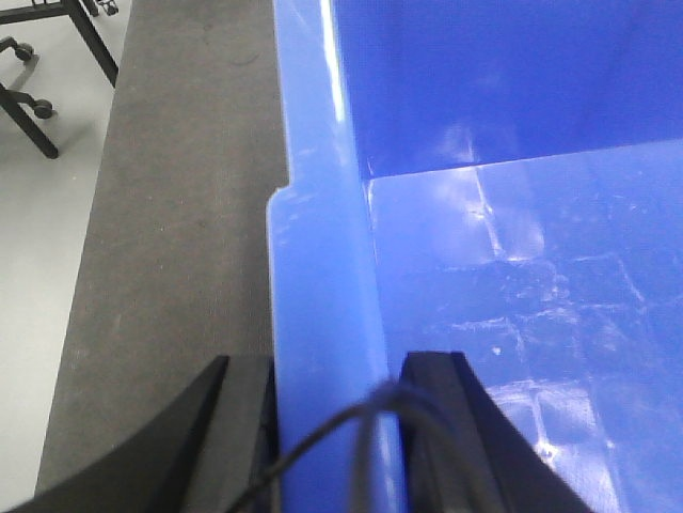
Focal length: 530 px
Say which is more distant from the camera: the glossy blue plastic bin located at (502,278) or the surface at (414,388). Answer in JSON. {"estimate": "glossy blue plastic bin located at (502,278)"}
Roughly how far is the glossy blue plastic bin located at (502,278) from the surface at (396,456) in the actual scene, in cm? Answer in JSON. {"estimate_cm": 20.9}
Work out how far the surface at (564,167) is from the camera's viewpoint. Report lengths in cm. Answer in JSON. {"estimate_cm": 31.8}
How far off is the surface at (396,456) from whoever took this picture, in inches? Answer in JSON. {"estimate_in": 3.6}
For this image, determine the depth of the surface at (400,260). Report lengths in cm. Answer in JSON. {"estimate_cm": 30.2}
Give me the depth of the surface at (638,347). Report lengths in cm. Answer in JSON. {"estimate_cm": 26.2}
